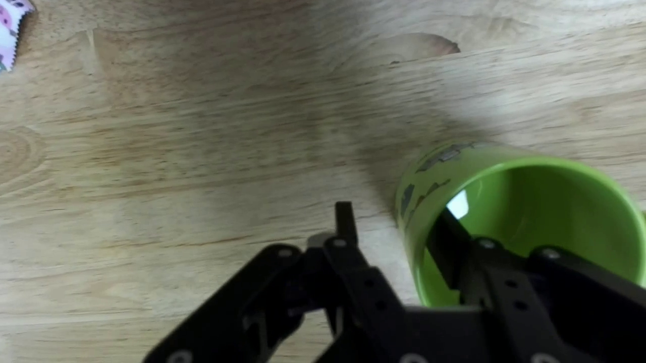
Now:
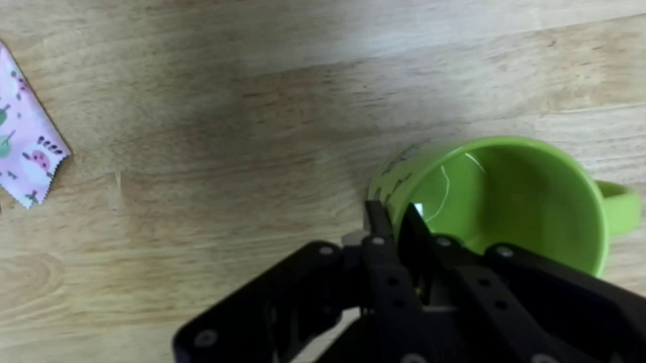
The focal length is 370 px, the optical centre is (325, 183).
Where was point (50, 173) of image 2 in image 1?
[14, 31]
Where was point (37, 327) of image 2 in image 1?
[24, 205]
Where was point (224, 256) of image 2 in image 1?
[213, 123]
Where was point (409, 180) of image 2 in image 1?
moved
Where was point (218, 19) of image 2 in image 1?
out of view
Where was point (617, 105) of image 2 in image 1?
out of view
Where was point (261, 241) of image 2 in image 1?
[253, 104]
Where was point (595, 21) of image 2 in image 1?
out of view
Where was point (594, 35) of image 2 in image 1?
out of view
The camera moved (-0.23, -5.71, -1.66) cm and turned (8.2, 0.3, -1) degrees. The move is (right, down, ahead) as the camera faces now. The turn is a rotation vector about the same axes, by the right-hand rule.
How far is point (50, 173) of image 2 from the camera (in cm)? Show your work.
In image 1: (14, 31)
Lens distortion: small
Corrected for the turn = (14, 31) rotated by (-8.2, -0.3, 1) degrees = (28, 84)
Shift in y = 84 − 173 = -89 px
Pixels from centre = 84 − 183 = -99 px
Depth = (focal length × move down − pixels from centre × move ahead) ÷ shift = (370 × (-5.71) − (-99) × (-1.66)) ÷ (-89) = (-2112.7 − 164.34) ÷ (-89) = -2277.04 ÷ (-89) = 25.6 cm
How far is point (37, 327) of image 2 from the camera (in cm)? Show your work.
In image 1: (24, 205)
Lens distortion: small
Corrected for the turn = (24, 205) rotated by (-8.2, -0.3, 1) degrees = (14, 254)
Shift in y = 254 − 327 = -73 px
Pixels from centre = 254 − 183 = 71 px
Depth = (focal length × move down − pixels from centre × move ahead) ÷ shift = (370 × (-5.71) − 71 × (-1.66)) ÷ (-73) = (-2112.7 − (-117.86)) ÷ (-73) = -1994.84 ÷ (-73) = 27.3 cm
